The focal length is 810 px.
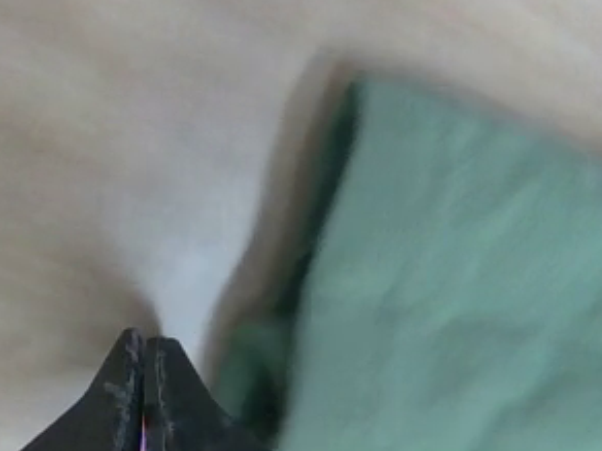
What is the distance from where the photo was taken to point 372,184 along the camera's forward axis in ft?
0.509

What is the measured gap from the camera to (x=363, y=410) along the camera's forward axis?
16.5 centimetres

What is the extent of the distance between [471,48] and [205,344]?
0.075 metres

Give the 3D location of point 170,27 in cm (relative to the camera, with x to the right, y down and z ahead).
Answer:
(-2.2, -3.3, 13.6)

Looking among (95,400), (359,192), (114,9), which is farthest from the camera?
(359,192)

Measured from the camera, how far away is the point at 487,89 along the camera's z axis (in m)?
0.164

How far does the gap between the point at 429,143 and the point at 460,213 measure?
1.6 centimetres

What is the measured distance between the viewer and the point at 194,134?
0.467 feet

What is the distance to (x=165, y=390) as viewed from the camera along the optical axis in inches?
4.36

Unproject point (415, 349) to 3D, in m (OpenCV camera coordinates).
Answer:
(0.022, 0.025, 0.167)

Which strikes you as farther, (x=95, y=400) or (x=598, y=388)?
(x=598, y=388)

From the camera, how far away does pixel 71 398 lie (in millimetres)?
146

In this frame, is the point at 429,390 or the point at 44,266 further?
the point at 429,390

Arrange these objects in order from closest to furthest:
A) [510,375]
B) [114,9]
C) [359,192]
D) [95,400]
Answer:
[95,400] < [114,9] < [359,192] < [510,375]

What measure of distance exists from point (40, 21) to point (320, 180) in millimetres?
59

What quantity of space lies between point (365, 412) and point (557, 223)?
54 millimetres

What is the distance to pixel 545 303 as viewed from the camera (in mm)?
178

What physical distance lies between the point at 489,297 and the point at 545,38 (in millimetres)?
52

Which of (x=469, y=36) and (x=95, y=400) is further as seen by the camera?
(x=469, y=36)

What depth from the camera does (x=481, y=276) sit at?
16.9 cm

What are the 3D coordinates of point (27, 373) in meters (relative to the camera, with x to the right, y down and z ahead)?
(-0.050, 0.027, 0.142)

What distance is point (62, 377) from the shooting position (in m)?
0.145

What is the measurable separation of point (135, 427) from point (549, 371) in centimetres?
11.1
